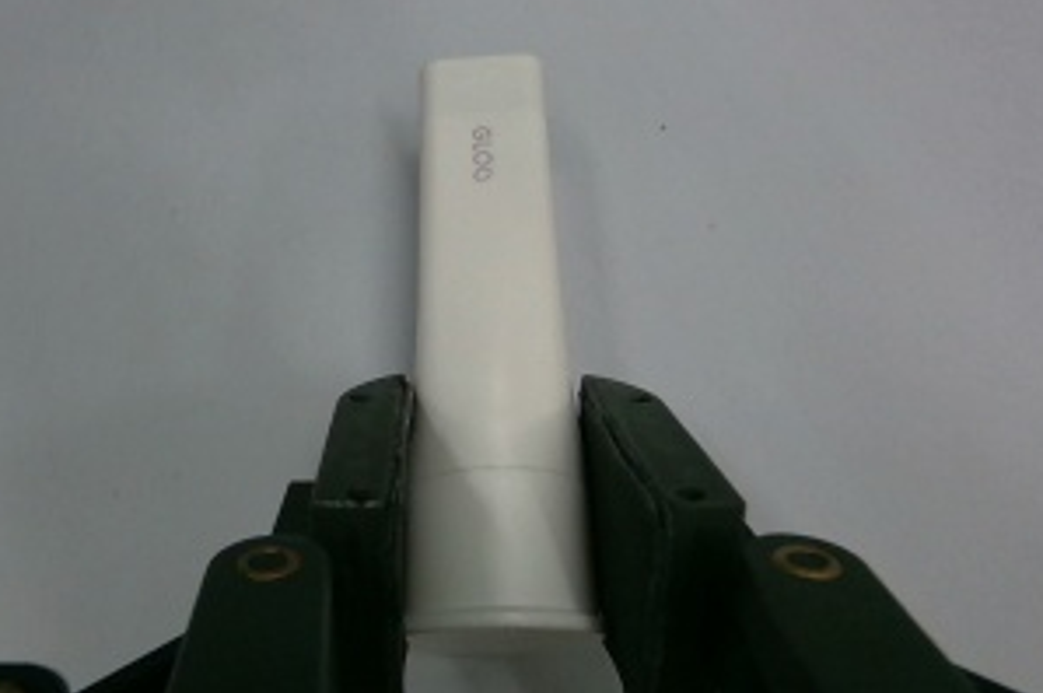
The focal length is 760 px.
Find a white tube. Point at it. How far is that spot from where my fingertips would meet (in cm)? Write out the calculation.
Where the fingertips would meet: pixel (489, 435), depth: about 11.2 cm
White tube: pixel (498, 565), depth: about 7.2 cm
Forward = object depth - fingertip depth = 7.2 - 11.2 = -4.0 cm
Right of the fingertips: about -0.2 cm
Down from the fingertips: about 1.0 cm
Distance = sqrt(forward^2 + right^2 + down^2) = sqrt((-4.0)^2 + (-0.2)^2 + 1.0^2) = 4.1 cm
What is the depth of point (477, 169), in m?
0.10
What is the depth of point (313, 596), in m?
0.06
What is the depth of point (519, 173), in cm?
9.4
